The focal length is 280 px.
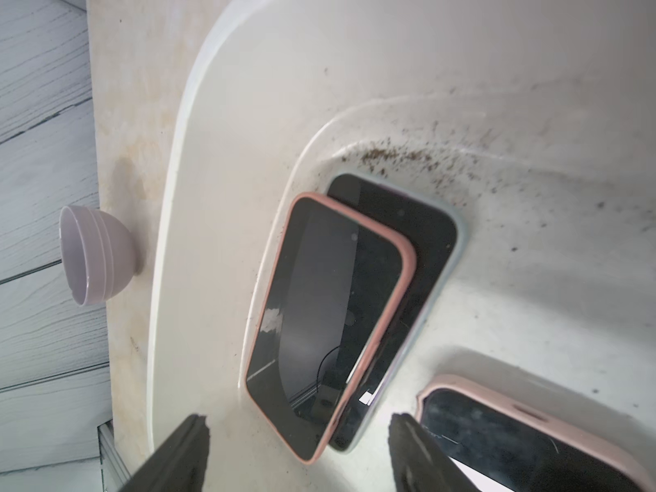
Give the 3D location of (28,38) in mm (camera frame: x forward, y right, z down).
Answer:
(370, -438, -284)

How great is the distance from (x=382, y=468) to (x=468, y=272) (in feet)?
0.396

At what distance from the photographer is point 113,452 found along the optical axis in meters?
0.485

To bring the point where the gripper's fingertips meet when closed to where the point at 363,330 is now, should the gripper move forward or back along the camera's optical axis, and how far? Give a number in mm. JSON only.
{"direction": "forward", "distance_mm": 51}

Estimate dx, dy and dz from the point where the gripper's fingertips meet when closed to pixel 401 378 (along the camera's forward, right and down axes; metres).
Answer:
(0.057, 0.048, 0.012)

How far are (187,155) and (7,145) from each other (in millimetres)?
502

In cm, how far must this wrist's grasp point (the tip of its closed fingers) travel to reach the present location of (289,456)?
14.3

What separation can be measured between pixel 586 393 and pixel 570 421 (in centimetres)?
1.2

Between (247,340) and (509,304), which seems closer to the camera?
(509,304)

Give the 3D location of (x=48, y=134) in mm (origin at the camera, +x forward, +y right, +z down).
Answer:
(402, -449, -167)

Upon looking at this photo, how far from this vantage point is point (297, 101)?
13.2cm

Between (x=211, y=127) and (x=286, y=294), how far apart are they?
3.81 inches

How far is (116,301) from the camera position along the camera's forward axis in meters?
0.415

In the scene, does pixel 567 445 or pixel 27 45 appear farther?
pixel 27 45

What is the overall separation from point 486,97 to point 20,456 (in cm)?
80.9

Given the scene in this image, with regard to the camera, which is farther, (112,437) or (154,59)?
(112,437)

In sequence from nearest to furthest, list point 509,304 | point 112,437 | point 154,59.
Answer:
point 509,304
point 154,59
point 112,437

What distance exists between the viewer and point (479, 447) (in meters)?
0.124

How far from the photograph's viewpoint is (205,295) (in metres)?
0.160

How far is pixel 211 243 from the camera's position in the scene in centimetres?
15.2

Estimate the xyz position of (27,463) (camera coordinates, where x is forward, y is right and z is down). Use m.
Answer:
(0.440, -0.561, 0.378)

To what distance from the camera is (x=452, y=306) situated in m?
0.132

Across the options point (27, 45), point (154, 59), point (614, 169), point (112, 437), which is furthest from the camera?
point (112, 437)

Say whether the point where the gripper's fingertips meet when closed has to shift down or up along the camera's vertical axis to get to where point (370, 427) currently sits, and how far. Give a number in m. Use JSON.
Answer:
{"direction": "down", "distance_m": 0.047}

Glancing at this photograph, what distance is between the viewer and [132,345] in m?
0.392

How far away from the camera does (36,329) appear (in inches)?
16.66

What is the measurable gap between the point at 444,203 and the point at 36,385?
698 mm
